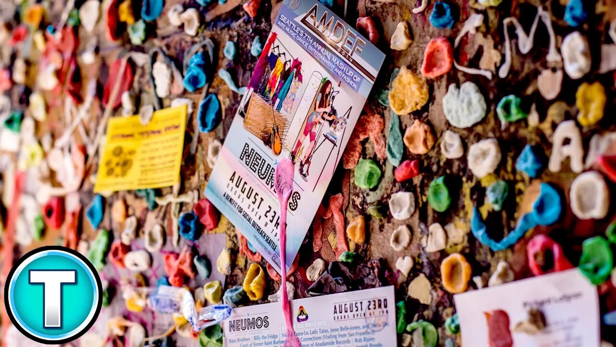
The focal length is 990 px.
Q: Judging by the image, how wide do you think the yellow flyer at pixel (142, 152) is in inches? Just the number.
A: 4
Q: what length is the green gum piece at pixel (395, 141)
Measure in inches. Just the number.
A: 2
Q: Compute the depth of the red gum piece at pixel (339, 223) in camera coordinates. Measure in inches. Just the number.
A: 35
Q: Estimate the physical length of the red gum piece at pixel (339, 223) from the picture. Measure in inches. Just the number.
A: 2
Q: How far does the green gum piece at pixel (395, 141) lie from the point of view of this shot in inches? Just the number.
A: 34
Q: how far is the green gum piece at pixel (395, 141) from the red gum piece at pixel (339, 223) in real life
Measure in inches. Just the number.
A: 4
